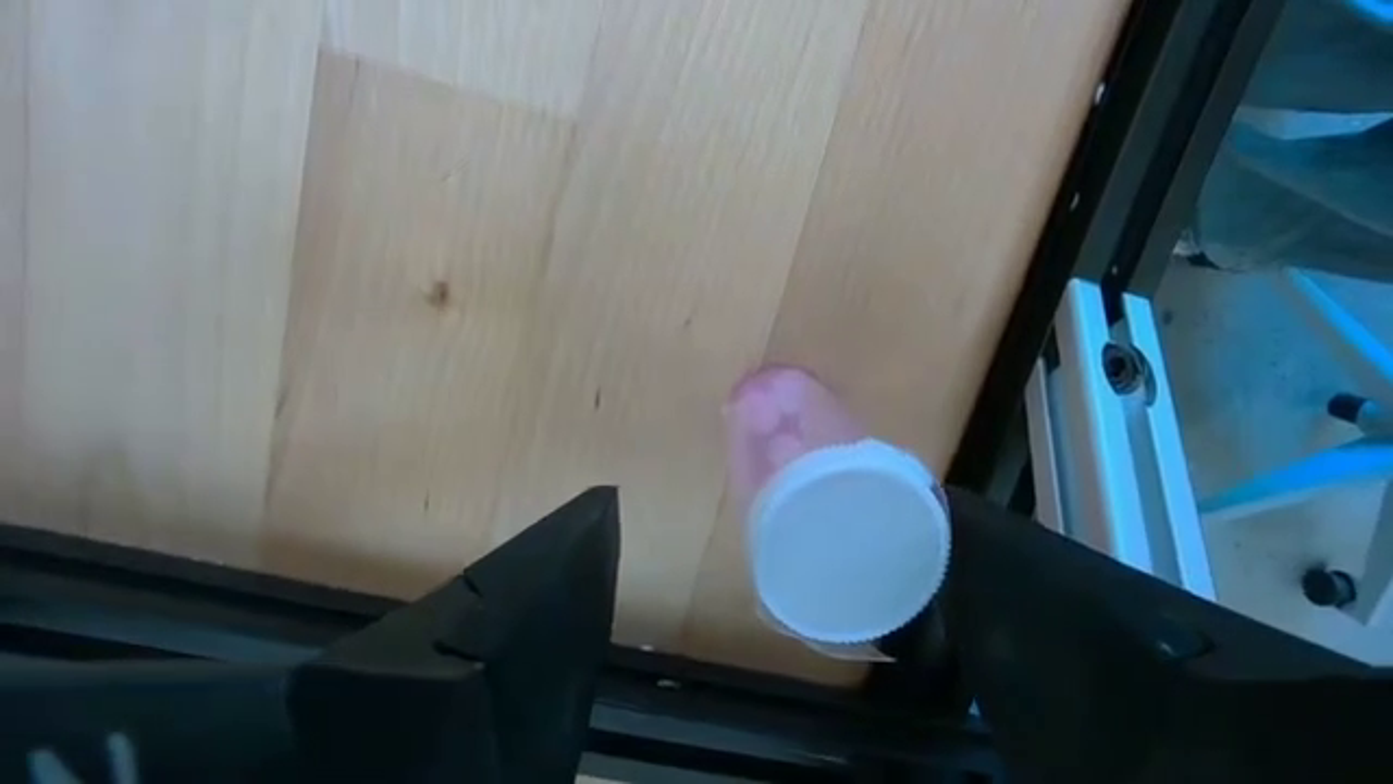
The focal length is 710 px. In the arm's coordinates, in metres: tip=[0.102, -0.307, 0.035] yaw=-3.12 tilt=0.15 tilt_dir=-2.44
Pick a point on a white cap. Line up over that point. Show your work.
White cap: pixel (849, 515)
Going straight down, the gripper lands at: (767, 521)
Error right in the image ≈ 0.007 m
Error up in the image ≈ 0.008 m
Image right, in the arm's axes = (cos(yaw), sin(yaw)) = (cos(-3.12), sin(-3.12)) = (-1.000, -0.022)
Image up, in the arm's axes = (-sin(yaw), cos(yaw)) = (0.022, -1.000)
Move = error right · image right + error up · image up = 0.007 · (-1.000, -0.022) + 0.008 · (0.022, -1.000) = (-0.007, -0.008) m
Goal = tip + move = (0.102, -0.307) + (-0.007, -0.008) = (0.095, -0.315) m
Length of the move = √((-0.007)² + (-0.008)²) = 0.011 m
Already lined up (within 0.02 m)? 0.011 < 0.02, so yes
